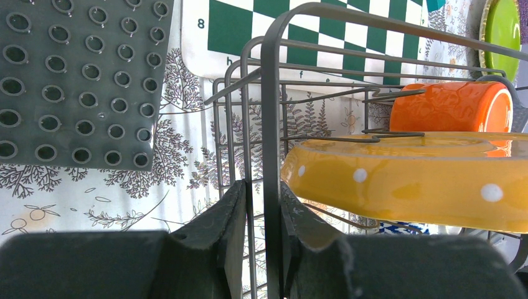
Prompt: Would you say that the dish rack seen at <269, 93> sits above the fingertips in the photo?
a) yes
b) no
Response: a)

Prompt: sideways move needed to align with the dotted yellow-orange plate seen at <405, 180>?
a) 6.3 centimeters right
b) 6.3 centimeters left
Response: a)

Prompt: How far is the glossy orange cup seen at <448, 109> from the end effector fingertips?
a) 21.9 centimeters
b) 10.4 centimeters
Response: a)

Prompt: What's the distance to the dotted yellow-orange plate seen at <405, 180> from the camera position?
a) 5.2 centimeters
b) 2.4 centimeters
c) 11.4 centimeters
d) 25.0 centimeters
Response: c)

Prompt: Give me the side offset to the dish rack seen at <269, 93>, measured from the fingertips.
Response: 0.4 centimeters right.

